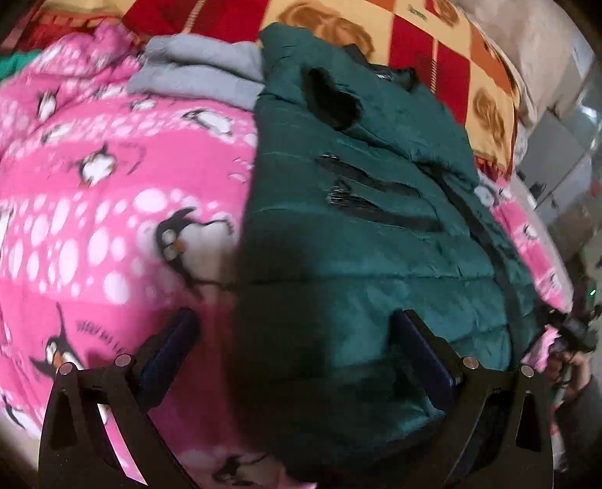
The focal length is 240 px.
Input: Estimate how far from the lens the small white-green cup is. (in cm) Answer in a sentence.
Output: I don't see the small white-green cup anywhere in the frame.
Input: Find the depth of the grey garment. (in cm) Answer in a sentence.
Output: The camera is 24.1 cm from the grey garment.
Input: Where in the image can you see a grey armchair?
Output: This photo doesn't show any grey armchair.
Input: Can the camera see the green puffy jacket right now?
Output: Yes
